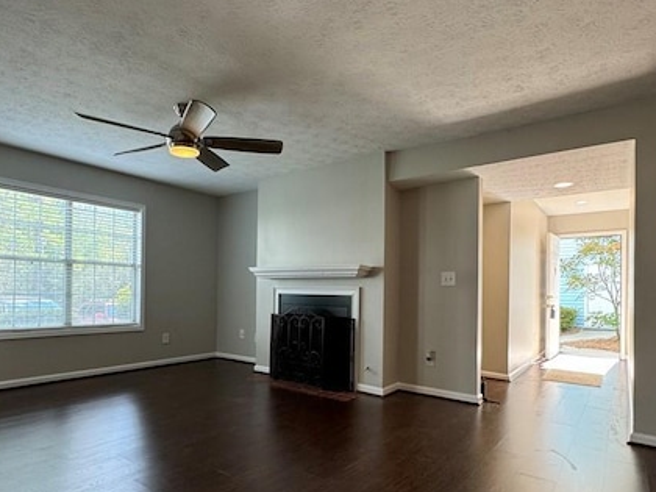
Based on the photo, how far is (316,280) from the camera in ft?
15.9

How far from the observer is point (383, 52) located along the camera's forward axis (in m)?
2.66

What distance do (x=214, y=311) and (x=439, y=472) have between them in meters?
4.70

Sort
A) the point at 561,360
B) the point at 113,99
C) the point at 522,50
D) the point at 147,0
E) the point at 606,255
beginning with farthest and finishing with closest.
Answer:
the point at 606,255, the point at 561,360, the point at 113,99, the point at 522,50, the point at 147,0

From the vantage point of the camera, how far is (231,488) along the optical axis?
7.04 ft

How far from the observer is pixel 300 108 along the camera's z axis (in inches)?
136

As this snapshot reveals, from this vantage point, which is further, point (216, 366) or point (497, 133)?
point (216, 366)

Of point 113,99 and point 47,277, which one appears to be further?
point 47,277

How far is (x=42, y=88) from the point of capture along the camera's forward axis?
307cm

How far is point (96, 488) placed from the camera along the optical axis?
6.80 ft

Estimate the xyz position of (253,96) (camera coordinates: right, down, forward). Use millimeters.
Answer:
(-561, -1090, 3213)

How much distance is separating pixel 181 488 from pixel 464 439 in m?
2.01

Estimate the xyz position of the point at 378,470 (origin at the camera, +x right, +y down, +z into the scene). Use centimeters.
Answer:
(30, 137, 243)

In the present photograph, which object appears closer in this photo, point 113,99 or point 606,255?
point 113,99

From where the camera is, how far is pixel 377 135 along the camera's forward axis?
13.2ft

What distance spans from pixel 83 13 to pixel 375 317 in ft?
11.1

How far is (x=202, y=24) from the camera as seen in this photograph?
2363 mm

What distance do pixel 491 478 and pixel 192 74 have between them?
3.15 metres

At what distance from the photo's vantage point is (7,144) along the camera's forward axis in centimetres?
427

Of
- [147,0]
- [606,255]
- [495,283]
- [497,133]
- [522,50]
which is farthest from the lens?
[606,255]

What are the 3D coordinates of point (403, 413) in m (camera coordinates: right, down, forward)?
(0.67, 1.51, 3.65)

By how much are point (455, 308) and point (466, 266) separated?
0.44m

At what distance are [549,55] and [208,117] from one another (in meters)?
2.25
